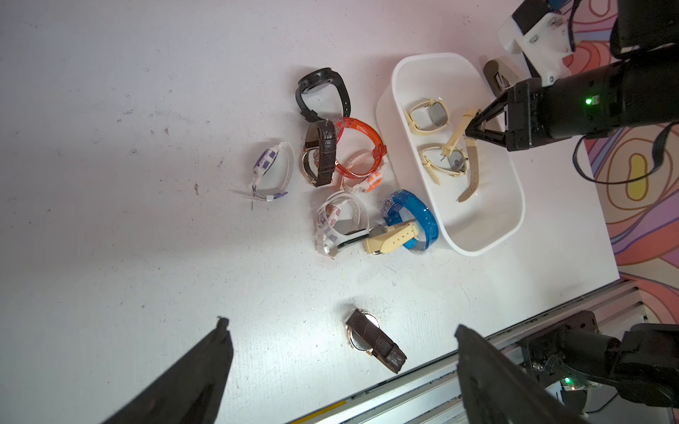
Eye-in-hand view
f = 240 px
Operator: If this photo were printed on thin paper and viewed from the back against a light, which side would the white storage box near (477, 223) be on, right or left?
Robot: left
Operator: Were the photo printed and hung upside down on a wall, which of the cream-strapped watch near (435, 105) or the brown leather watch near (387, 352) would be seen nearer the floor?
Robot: the cream-strapped watch
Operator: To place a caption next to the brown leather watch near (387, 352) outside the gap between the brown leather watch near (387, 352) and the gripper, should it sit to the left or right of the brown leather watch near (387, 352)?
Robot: right
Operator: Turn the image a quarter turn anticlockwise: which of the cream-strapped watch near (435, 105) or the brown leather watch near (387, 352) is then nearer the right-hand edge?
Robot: the brown leather watch
